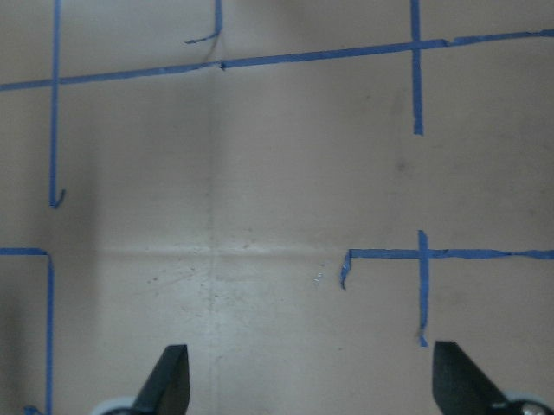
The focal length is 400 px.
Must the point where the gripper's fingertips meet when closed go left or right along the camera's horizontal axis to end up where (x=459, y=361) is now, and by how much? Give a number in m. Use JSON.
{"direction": "right", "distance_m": 0.045}

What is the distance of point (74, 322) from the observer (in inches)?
21.52

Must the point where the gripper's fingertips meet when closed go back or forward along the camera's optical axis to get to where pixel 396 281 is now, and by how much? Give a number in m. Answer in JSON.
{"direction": "forward", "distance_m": 0.296}

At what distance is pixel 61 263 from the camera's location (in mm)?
556

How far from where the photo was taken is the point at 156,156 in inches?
20.88

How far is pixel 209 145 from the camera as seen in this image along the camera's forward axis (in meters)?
0.514

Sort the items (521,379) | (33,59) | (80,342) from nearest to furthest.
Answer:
(521,379) → (80,342) → (33,59)

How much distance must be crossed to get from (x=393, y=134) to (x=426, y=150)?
1.62 inches

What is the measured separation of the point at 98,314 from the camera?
53.9 centimetres

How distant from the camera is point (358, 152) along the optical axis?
473 millimetres

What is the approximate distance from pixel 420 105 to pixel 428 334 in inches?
10.13

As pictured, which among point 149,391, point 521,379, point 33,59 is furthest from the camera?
point 33,59

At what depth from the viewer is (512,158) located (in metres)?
0.436

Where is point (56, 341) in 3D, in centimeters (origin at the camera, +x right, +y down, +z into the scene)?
(-30.5, 18.5, 55.2)

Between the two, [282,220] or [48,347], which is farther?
[48,347]

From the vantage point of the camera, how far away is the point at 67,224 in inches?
21.90

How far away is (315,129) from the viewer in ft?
1.592

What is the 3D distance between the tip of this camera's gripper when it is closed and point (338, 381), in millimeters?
342

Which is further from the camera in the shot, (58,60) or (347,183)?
(58,60)

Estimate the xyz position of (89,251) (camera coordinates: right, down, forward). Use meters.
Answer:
(-0.257, 0.059, 0.546)

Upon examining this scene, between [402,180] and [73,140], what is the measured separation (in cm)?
44.4

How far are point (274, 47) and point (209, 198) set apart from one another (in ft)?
0.676

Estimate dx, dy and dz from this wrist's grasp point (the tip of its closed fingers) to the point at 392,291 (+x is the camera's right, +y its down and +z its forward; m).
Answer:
(0.117, 0.038, 0.297)

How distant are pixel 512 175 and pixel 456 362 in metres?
0.374

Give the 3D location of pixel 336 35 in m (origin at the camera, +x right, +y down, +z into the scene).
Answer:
(0.069, -0.207, 0.485)

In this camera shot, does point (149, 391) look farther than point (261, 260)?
No

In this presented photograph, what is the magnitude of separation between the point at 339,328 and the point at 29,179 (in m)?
0.475
